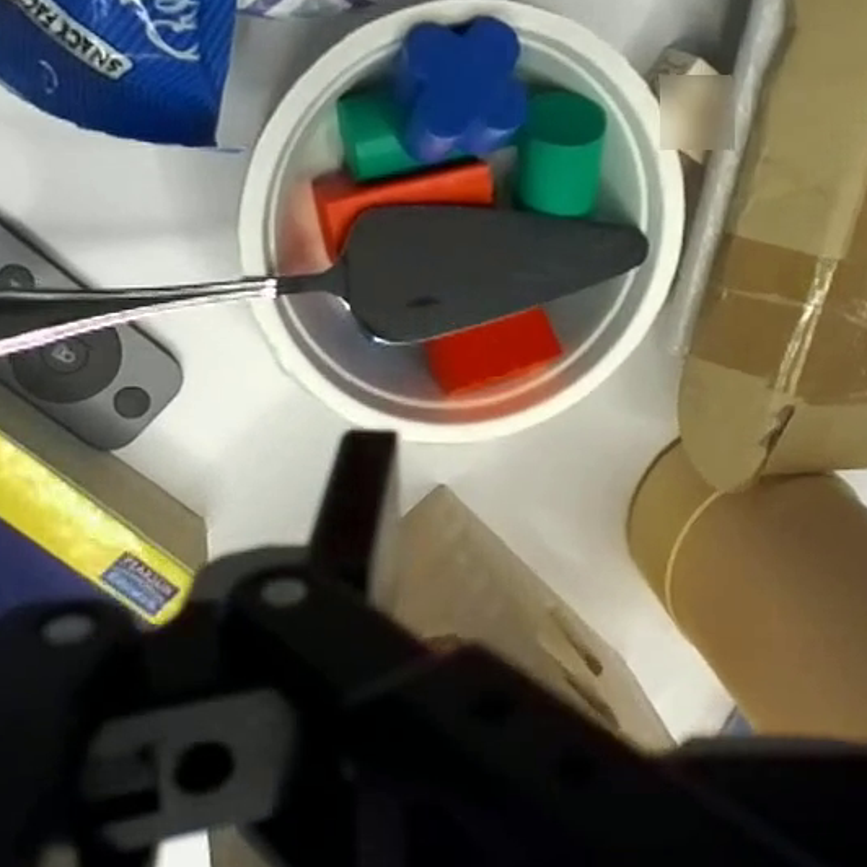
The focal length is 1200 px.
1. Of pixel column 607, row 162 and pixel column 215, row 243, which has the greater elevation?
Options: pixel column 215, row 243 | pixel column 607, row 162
pixel column 607, row 162
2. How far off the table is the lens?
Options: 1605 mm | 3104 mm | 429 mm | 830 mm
429 mm
